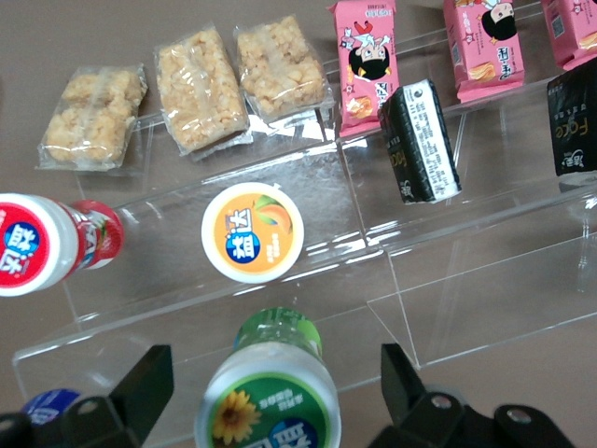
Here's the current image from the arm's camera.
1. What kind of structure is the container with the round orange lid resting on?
A clear plastic stand
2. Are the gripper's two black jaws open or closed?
The gripper is open, with a wide gap between its jaws.
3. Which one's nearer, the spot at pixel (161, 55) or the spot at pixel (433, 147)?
The spot at pixel (433, 147)
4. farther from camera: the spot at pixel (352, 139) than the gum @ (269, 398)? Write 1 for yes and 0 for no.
1
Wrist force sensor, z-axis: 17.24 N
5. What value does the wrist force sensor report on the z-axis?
17.24 N
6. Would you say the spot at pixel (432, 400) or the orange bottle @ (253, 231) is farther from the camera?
The orange bottle @ (253, 231)
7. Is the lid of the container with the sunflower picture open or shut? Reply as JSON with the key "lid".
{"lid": "shut"}
